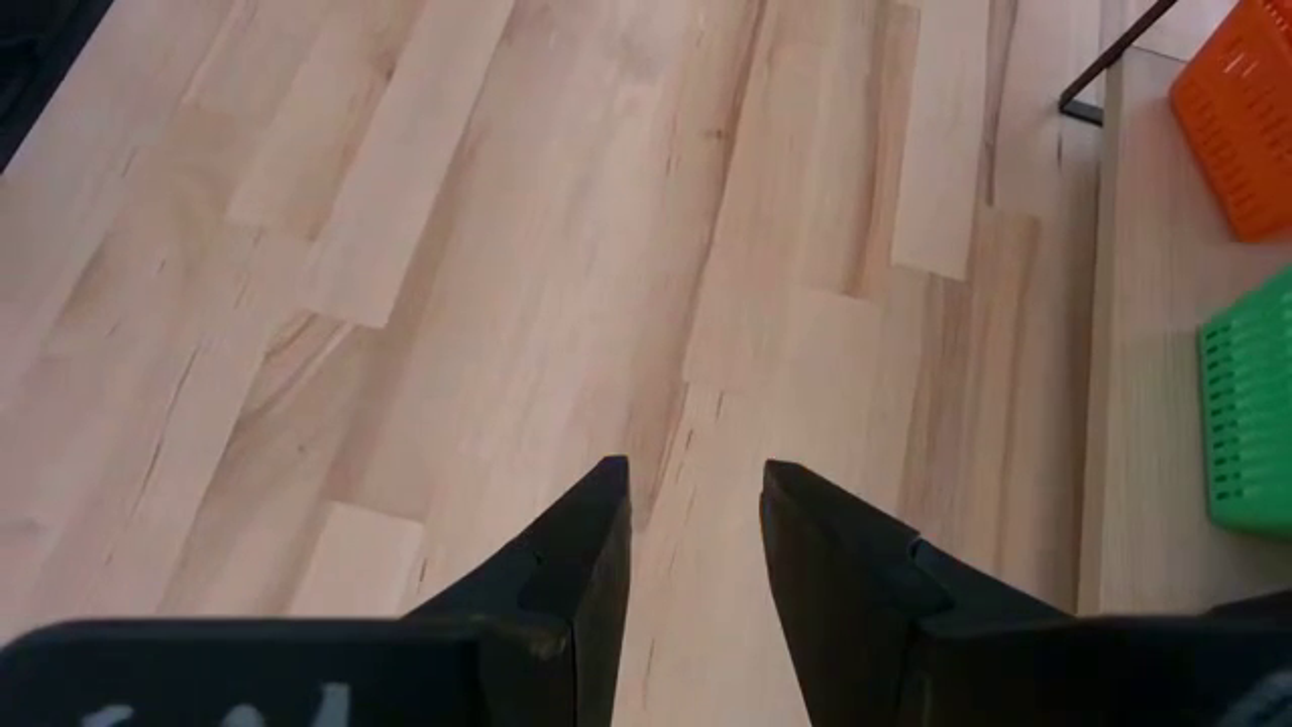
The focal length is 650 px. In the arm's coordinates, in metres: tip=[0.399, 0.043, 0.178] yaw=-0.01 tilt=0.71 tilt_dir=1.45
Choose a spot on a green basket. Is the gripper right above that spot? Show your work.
Green basket: at (1244, 340)
Going straight down, the gripper lands at: (627, 553)
Error right in the picture ≈ 0.248 m
Error up in the picture ≈ 0.081 m
Picture right, in the arm's axes = (cos(yaw), sin(yaw)) = (cos(-0.01), sin(-0.01)) = (1.000, -0.010)
Picture up, in the arm's axes = (-sin(yaw), cos(yaw)) = (0.010, 1.000)
Move = error right * picture right + error up * picture up = 0.248 * (1.000, -0.010) + 0.081 * (0.010, 1.000) = (0.249, 0.079) m
Target = tip + move = (0.399, 0.043) + (0.249, 0.079) = (0.648, 0.122) m
Distance to move = sqrt(0.249^2 + 0.079^2) = 0.261 m
Lined up (within 0.02 m)? 0.261 >= 0.02, so no
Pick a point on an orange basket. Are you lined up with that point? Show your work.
Orange basket: at (1232, 91)
Going straight down, the gripper lands at: (627, 553)
Error right in the picture ≈ 0.267 m
Error up in the picture ≈ 0.199 m
Picture right, in the arm's axes = (cos(yaw), sin(yaw)) = (cos(-0.01), sin(-0.01)) = (1.000, -0.010)
Picture up, in the arm's axes = (-sin(yaw), cos(yaw)) = (0.010, 1.000)
Move = error right * picture right + error up * picture up = 0.267 * (1.000, -0.010) + 0.199 * (0.010, 1.000) = (0.269, 0.196) m
Target = tip + move = (0.399, 0.043) + (0.269, 0.196) = (0.668, 0.239) m
Distance to move = sqrt(0.269^2 + 0.196^2) = 0.333 m
Lined up (within 0.02 m)? 0.333 >= 0.02, so no
